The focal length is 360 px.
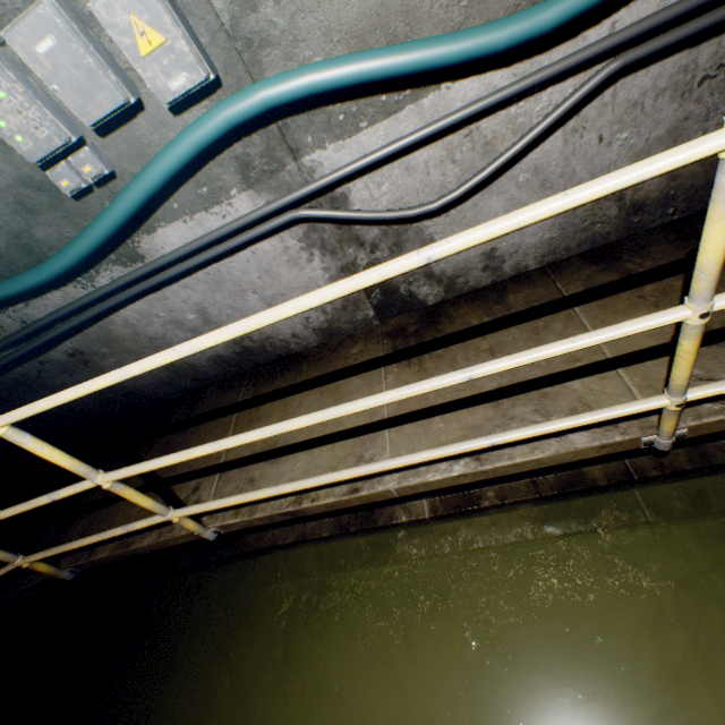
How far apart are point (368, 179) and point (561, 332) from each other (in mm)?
1441

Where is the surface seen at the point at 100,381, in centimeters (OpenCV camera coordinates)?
(-92, 7, 127)

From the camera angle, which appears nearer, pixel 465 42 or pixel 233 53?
pixel 465 42

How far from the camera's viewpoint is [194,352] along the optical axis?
1.17 meters

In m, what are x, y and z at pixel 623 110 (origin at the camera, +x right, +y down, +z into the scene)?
(1.38, -1.33, 1.91)

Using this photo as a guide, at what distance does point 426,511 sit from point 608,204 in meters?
2.29

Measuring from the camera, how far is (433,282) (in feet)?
8.67

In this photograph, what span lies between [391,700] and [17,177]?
368 centimetres

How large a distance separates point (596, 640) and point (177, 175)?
337 centimetres

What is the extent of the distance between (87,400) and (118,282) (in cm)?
150

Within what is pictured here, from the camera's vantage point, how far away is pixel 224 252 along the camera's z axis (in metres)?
2.34

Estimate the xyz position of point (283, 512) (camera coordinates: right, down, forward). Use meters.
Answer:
(-0.46, 0.87, 2.11)

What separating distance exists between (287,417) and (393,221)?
1523mm

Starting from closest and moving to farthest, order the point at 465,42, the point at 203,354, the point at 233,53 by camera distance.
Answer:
the point at 465,42, the point at 233,53, the point at 203,354

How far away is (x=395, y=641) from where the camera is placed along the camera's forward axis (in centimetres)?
230

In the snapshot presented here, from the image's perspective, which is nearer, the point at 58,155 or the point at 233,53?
the point at 233,53

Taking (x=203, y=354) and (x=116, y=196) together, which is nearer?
(x=116, y=196)

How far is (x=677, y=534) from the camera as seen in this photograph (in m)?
2.08

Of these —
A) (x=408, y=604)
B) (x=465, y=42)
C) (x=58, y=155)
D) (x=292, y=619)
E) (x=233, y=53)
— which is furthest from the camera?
(x=292, y=619)

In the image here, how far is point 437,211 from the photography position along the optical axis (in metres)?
2.18

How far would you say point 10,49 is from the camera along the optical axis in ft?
5.33

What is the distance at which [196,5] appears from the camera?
1563 millimetres

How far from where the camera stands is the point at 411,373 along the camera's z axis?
2.39 metres
